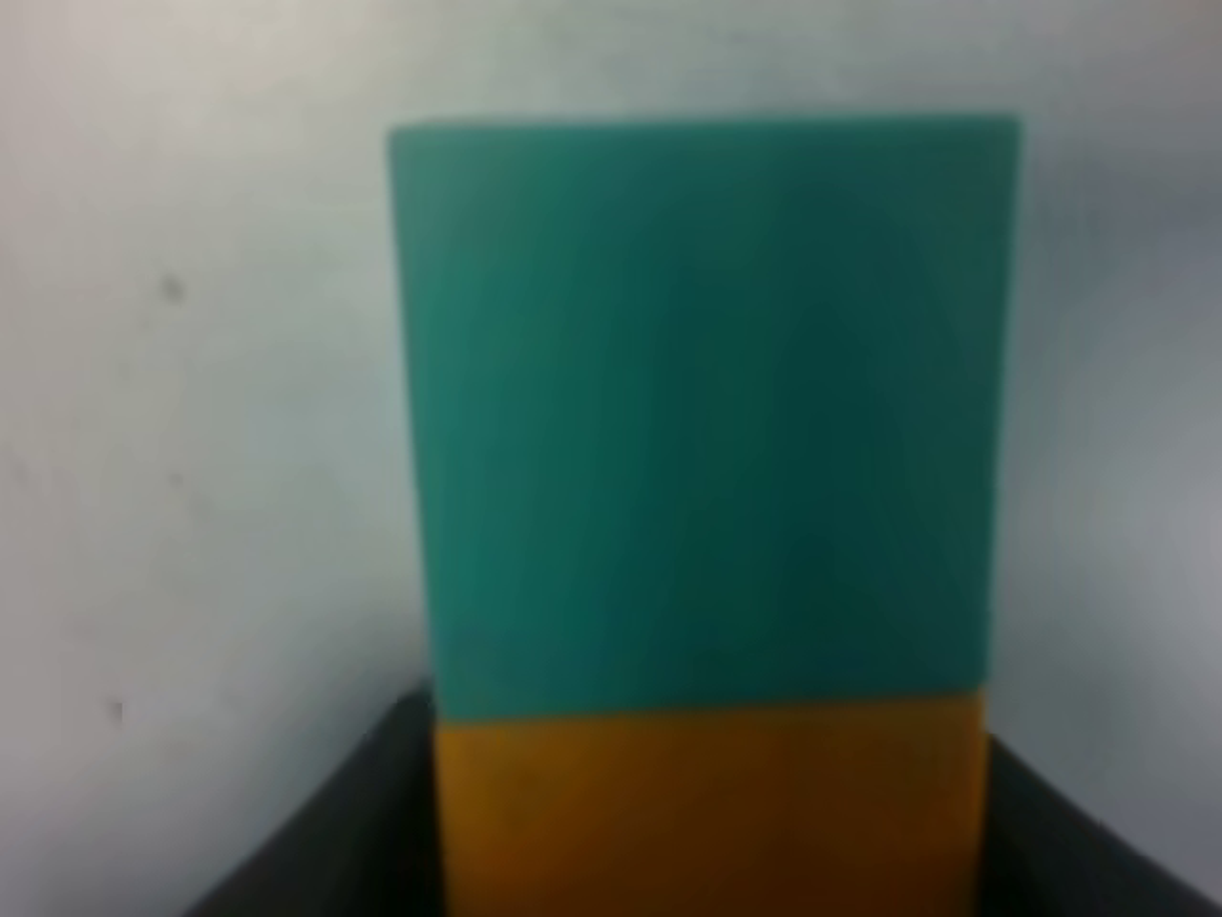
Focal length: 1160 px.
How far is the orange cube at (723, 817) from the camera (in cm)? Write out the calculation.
Real span ~ 4.7 cm
Edges: (439, 836), (982, 801)
Span in pixels = sqrt((982 - 439)**2 + (836 - 801)**2) = 544 px
Depth = focal length * real span / span in pixels = 1160 * 4.7 / 544 = 10.0 cm
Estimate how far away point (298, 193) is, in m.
0.110
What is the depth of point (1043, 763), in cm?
10.8
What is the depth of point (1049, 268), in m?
0.120
